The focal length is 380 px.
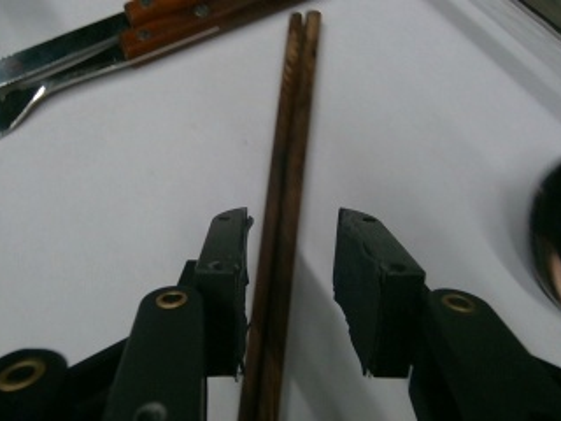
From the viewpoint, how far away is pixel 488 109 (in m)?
0.148

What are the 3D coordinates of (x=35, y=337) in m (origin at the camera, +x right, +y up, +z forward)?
(-0.079, -0.041, 0.116)

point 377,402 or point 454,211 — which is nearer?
point 377,402

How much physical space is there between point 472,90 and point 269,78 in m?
0.079

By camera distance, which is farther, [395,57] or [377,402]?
[395,57]

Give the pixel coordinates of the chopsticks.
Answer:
(295, 106)

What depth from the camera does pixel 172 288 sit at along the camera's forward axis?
0.070 meters

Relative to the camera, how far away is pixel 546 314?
0.391ft

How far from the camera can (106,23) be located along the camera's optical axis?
162 millimetres

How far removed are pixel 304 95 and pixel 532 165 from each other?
0.085 metres

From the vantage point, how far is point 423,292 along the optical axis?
0.070m

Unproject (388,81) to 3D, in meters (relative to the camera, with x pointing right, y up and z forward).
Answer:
(0.043, 0.051, 0.155)

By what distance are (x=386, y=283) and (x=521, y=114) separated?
11.6 centimetres

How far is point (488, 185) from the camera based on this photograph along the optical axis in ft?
0.447

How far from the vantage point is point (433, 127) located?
14.6 centimetres

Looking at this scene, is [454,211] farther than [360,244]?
Yes

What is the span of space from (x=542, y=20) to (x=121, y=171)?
0.181m

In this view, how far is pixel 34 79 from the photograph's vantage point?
0.499 ft
